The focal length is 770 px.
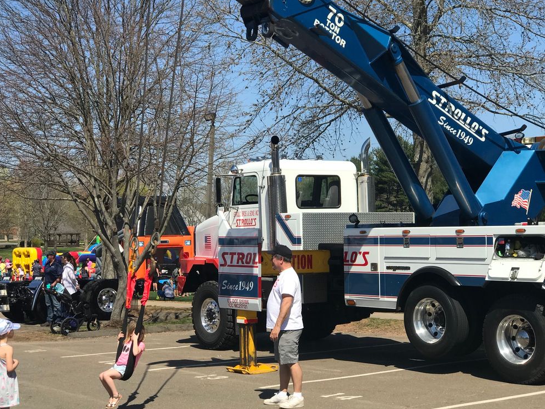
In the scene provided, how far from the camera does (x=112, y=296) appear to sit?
1861cm

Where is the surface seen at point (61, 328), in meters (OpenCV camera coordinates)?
(-4.56, 2.69, 16.82)

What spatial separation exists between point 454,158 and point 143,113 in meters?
5.33

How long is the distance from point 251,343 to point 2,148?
28.8 ft

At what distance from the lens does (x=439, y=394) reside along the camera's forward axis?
9260 mm

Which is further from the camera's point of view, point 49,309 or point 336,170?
point 49,309

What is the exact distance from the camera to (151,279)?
892 cm

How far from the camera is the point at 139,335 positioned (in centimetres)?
838

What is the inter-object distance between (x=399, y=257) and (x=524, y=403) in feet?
9.97

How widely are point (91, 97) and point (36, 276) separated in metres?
12.0

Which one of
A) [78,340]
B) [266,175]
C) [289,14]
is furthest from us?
[78,340]

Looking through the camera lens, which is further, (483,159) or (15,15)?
(15,15)

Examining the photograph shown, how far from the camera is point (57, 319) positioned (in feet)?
57.2

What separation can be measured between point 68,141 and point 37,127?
0.89m

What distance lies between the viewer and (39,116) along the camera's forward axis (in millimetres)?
16784

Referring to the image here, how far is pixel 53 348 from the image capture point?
14763mm

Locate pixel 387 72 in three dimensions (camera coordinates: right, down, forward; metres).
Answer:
(1.67, -1.93, 11.26)

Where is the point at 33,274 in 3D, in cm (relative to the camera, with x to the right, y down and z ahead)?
(-979, 288, 3182)

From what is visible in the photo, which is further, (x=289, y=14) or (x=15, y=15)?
(x=15, y=15)

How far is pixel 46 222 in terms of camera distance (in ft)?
203

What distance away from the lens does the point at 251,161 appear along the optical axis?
14790mm

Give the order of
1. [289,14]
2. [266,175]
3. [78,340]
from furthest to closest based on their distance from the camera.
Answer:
[78,340] → [266,175] → [289,14]

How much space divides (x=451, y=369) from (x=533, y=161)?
3318 mm
